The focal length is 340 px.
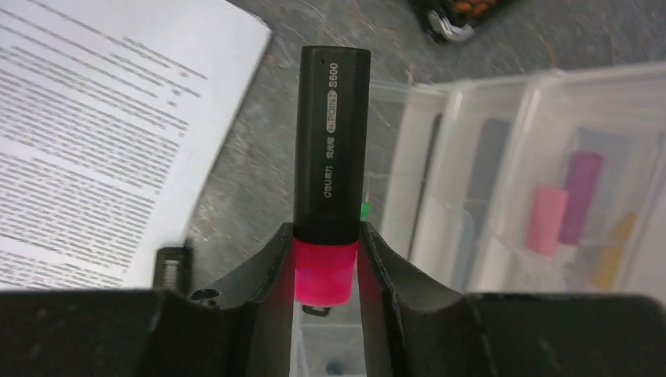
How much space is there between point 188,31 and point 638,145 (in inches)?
10.31

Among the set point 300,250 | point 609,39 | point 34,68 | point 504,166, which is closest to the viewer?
point 300,250

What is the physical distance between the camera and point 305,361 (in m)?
0.322

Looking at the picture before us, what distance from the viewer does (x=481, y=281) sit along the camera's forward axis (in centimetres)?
16.9

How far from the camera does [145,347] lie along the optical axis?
3.2 centimetres

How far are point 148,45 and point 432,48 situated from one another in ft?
0.685

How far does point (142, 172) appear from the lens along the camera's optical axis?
245 millimetres

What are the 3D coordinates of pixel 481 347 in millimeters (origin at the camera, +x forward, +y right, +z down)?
(34, 15, 16)

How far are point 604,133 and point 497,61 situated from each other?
15.4cm

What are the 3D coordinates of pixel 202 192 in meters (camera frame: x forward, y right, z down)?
(0.264, -0.101, 0.002)

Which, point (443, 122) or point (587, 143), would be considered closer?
point (587, 143)

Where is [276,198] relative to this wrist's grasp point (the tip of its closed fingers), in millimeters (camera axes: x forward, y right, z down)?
(128, -43, -10)

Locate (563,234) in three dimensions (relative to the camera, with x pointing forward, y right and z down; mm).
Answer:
(151, 104, 20)

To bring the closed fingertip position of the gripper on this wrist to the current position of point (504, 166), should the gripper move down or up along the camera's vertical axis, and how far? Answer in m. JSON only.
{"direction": "up", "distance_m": 0.027}

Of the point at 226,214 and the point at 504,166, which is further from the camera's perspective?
the point at 226,214

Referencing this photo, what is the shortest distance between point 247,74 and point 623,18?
0.330m

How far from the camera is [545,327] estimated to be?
0.032m

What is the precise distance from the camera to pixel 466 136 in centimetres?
21.5

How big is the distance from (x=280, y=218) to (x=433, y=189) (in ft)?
0.414

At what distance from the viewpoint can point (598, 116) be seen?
0.157m

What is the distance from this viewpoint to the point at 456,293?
7.5 centimetres

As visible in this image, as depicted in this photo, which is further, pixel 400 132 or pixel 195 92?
pixel 400 132

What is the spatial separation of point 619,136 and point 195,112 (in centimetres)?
24.8

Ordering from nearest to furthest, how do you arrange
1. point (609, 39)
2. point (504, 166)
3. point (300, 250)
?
point (300, 250) → point (504, 166) → point (609, 39)

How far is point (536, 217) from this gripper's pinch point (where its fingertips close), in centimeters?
9.5

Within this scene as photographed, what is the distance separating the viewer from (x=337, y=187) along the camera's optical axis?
0.426 ft

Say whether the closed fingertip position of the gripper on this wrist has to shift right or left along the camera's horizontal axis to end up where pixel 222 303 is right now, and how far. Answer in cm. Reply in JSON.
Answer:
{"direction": "left", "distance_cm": 2.0}
